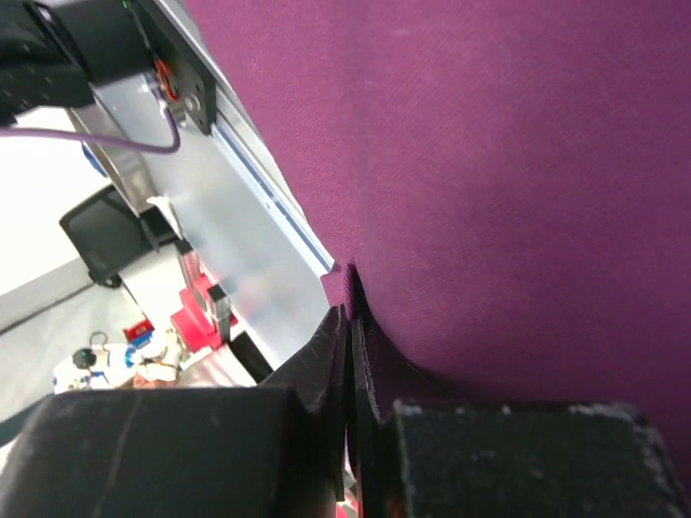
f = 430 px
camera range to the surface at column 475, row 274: 0.1 metres.
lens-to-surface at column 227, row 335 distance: 1.0 metres.
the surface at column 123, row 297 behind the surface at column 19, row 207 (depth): 0.4 metres.
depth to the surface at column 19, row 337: 2.3 metres.
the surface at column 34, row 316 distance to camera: 2.4 metres.
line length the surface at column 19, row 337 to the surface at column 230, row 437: 3.0 metres.
